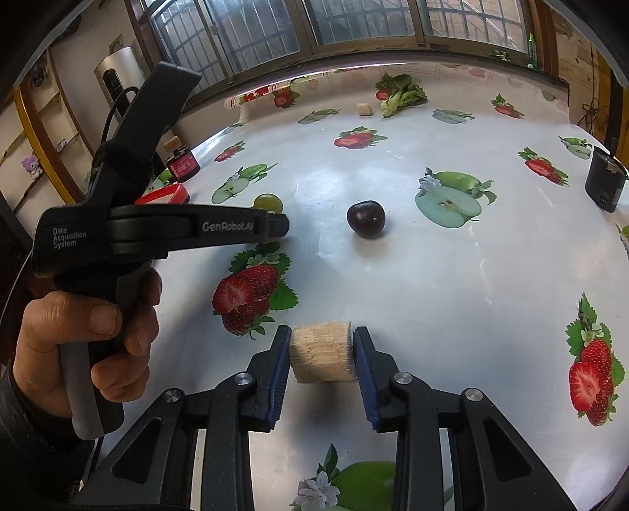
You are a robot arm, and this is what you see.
**The surface at (393, 147) — depth?**
26.4 centimetres

**If I'm looking through this camera, how far away is the surface at (348, 164)?**
26.0 centimetres

**How far do you reckon the surface at (393, 147) is from the surface at (519, 365)?**
26.8 centimetres

**Give me the range from the camera to the surface at (289, 220).**
21.9 centimetres

**quick check: the surface at (504, 226) or the surface at (266, 431) closer to cam?**
the surface at (266, 431)

**What is the true 3D distance from the surface at (504, 226) to the surface at (289, 220)?**
19.1 centimetres

**Estimate the camera's range to the surface at (519, 365).**
9.5 centimetres

